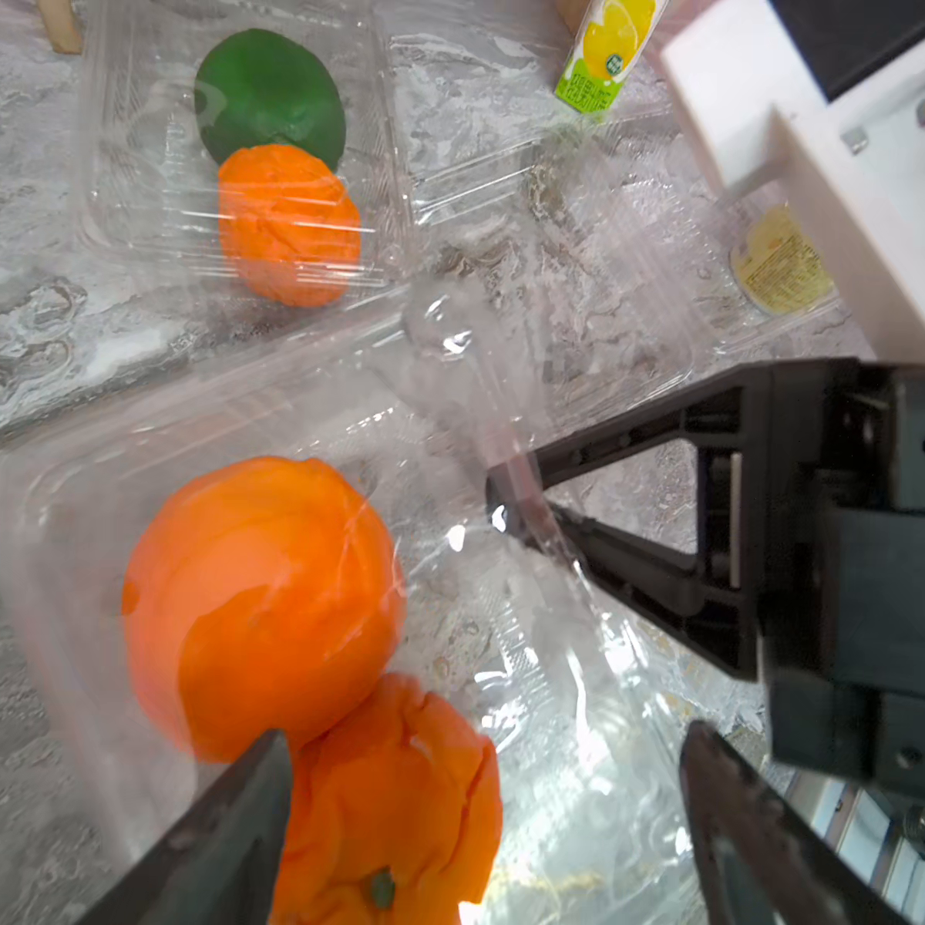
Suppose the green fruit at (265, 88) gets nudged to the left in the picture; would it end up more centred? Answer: no
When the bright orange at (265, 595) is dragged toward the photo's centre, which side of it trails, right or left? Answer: left
